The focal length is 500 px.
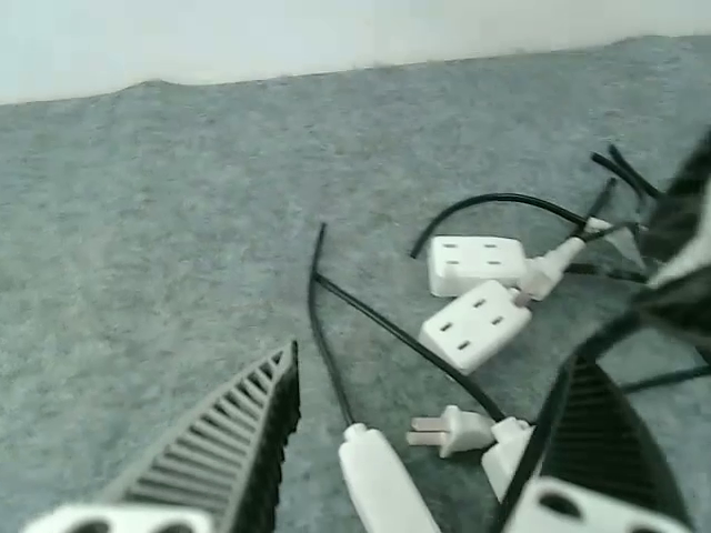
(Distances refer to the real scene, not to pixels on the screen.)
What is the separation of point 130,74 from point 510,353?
0.35m

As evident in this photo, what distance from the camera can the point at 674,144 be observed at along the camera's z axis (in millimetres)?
352

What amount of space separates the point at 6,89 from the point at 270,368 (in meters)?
0.41

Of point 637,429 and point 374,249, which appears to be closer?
point 637,429

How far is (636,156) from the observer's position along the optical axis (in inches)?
13.59

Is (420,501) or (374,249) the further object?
(374,249)

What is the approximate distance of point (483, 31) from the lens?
0.42 meters

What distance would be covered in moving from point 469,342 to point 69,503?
188mm

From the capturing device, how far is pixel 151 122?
38.2cm

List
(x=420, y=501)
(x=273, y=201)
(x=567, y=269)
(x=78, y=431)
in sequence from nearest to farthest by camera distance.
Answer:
(x=420, y=501), (x=78, y=431), (x=567, y=269), (x=273, y=201)

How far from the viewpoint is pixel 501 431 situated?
0.696 ft

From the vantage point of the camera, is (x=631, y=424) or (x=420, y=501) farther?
(x=420, y=501)

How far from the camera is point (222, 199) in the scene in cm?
32.9

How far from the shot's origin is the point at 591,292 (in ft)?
0.90

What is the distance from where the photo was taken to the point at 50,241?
30.9 cm

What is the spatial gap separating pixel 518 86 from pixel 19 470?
405 mm

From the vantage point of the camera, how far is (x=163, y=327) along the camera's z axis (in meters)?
0.27

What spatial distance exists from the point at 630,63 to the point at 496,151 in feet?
0.56

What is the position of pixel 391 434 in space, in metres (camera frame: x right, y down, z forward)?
(0.017, 0.076, 0.228)

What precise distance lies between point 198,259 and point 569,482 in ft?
0.84

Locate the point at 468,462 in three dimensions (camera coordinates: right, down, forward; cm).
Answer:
(5.0, 8.6, 22.0)

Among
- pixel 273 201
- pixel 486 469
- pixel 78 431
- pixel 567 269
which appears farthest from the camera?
pixel 273 201

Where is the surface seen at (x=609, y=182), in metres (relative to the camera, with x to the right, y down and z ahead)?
(0.165, -0.054, 0.325)
